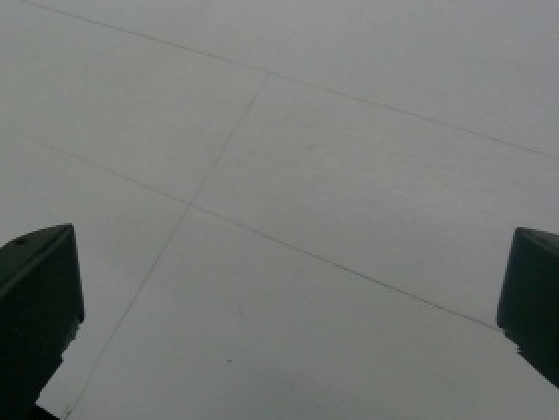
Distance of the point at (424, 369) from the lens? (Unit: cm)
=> Approximately 17.6 centimetres.
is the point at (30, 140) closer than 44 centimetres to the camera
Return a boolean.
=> True
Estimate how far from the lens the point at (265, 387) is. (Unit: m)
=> Approximately 0.174 metres.
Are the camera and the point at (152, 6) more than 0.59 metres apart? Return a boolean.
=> False
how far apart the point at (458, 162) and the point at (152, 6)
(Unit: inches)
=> Approximately 8.3 inches.
